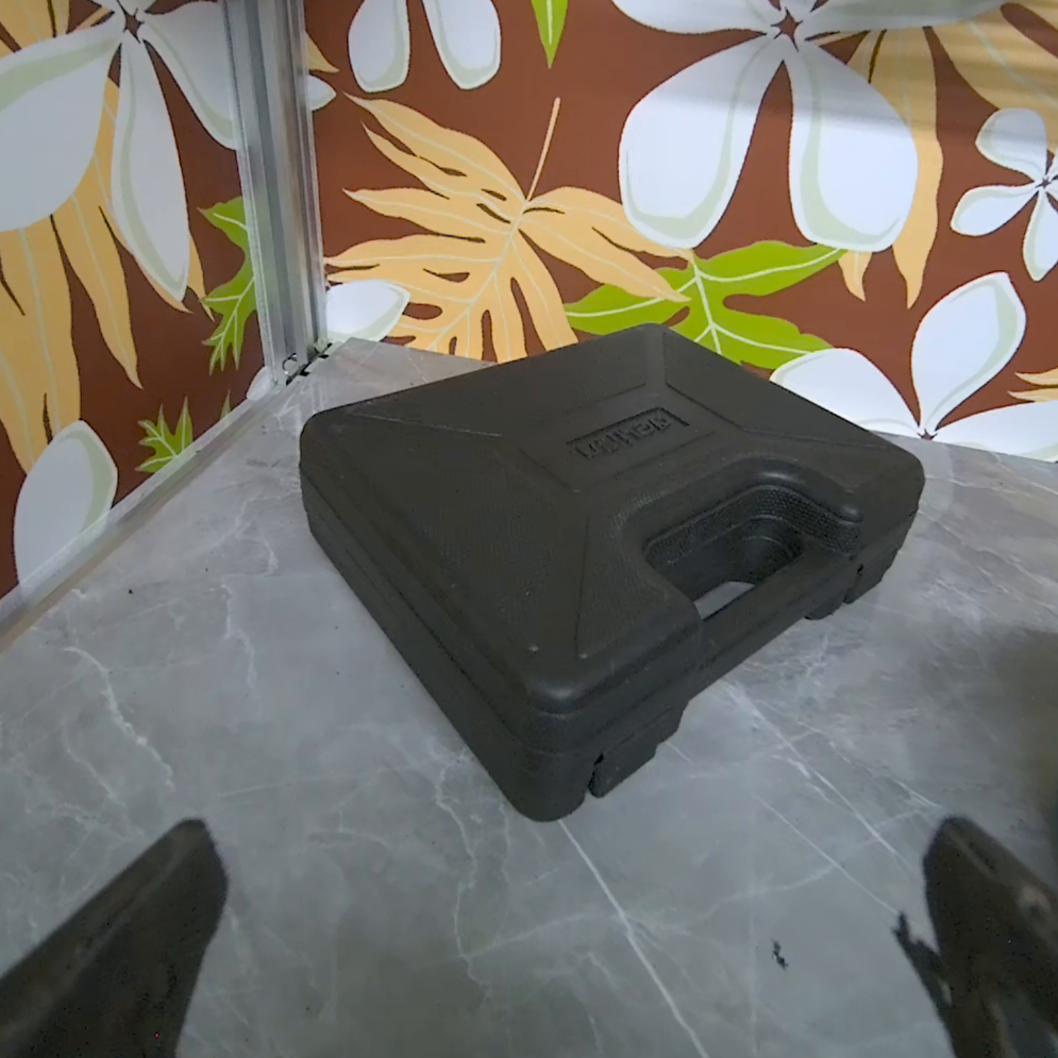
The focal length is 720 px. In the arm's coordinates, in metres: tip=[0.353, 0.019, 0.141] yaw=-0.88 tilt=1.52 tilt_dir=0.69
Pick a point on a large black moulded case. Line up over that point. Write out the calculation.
Large black moulded case: at (542, 499)
Going straight down, the gripper lands: below the image
Error right in the image ≈ -0.005 m
Error up in the image ≈ 0.175 m
Image right, in the arm's axes = (cos(yaw), sin(yaw)) = (cos(-0.88), sin(-0.88)) = (0.637, -0.771)
Image up, in the arm's axes = (-sin(yaw), cos(yaw)) = (0.771, 0.637)
Move = error right · image right + error up · image up = -0.005 · (0.637, -0.771) + 0.175 · (0.771, 0.637) = (0.132, 0.115) m
New position = tip + move = (0.353, 0.019) + (0.132, 0.115) = (0.485, 0.134) m
Length of the move = √(0.132² + 0.115²) = 0.175 m
Lined up before moving (within 0.02 m)? 0.175 ≥ 0.02, so no
